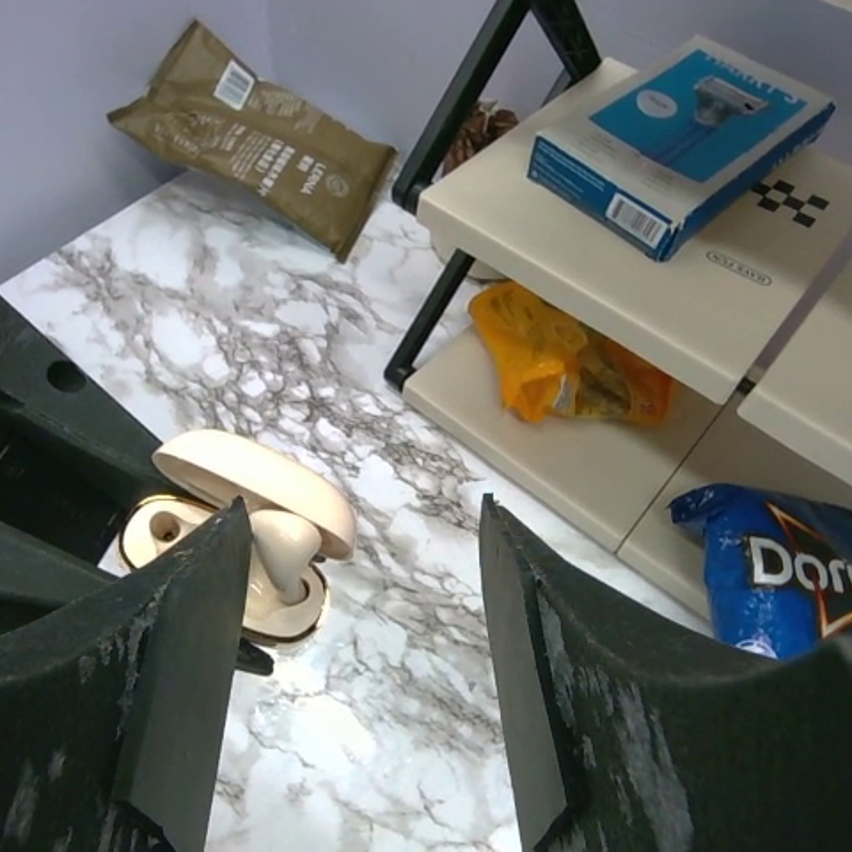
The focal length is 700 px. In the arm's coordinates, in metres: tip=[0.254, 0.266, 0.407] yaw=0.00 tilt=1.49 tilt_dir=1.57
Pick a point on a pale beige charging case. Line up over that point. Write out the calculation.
Pale beige charging case: pixel (302, 515)
Where the gripper would land: (363, 560)
Error right in the picture ≈ -0.014 m
Error up in the picture ≈ 0.006 m
Picture right, in the arm's axes = (cos(yaw), sin(yaw)) = (cos(0.00), sin(0.00)) = (1.000, 0.000)
Picture up, in the arm's axes = (-sin(yaw), cos(yaw)) = (0.000, 1.000)
Move = error right × picture right + error up × picture up = -0.014 × (1.000, 0.000) + 0.006 × (0.000, 1.000) = (-0.014, 0.006) m
New position = tip + move = (0.254, 0.266) + (-0.014, 0.006) = (0.240, 0.272) m
Distance to move = √((-0.014)² + 0.006²) = 0.015 m
Lined up to begin with (within 0.02 m)? 0.015 < 0.02, so yes
